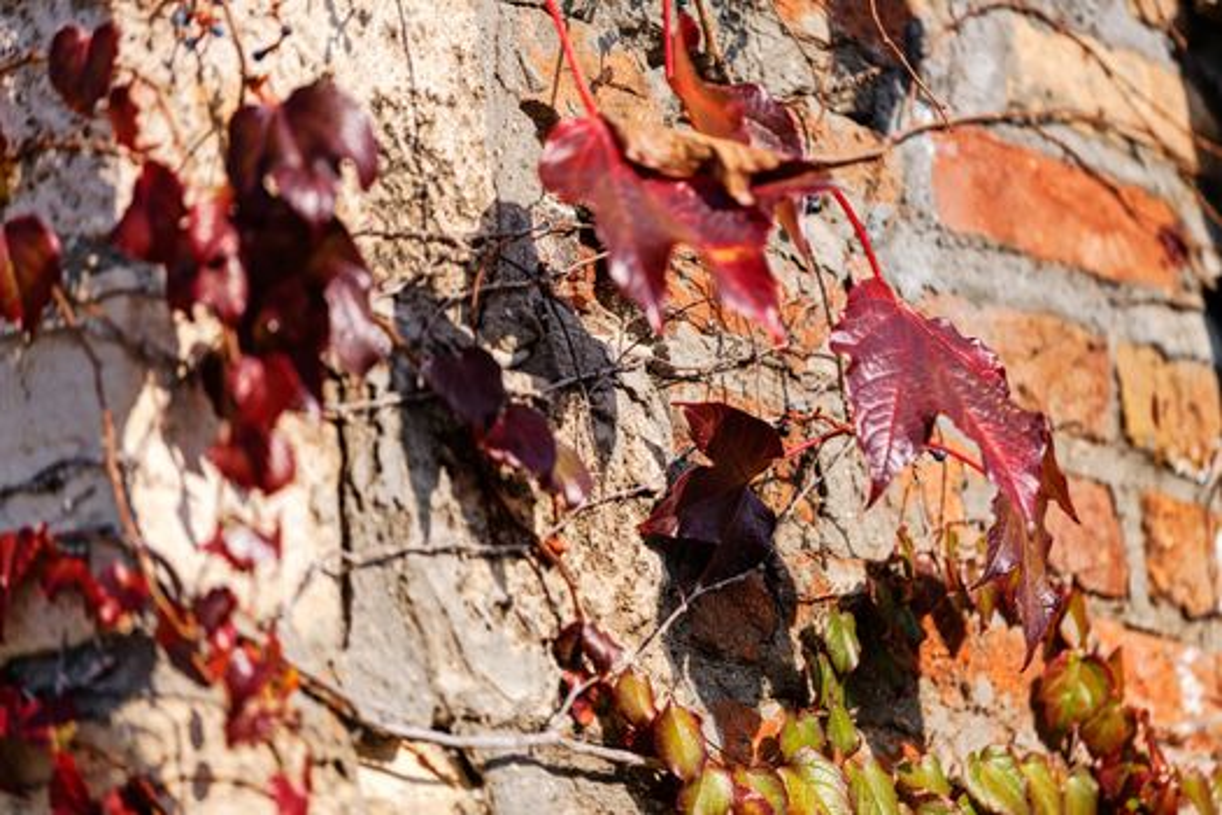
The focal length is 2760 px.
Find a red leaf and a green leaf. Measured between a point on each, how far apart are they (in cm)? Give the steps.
Red leaf: pixel (929, 390), depth ≈ 148.6 cm
Green leaf: pixel (1074, 690), depth ≈ 172.9 cm
Offset across the image ≈ 22.1 cm
Depth offset = 172.9 − 148.6 = 24.3 cm
Total distance = √(offset across the image² + depth offset²) = √(22.1² + 24.3²) = 32.8 cm
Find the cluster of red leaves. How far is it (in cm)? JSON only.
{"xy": [268, 268], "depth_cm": 133.1}
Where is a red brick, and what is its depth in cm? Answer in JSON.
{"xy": [1053, 210], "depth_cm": 187.0}
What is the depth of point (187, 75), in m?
1.40
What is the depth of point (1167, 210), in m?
1.97
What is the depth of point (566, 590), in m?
1.47
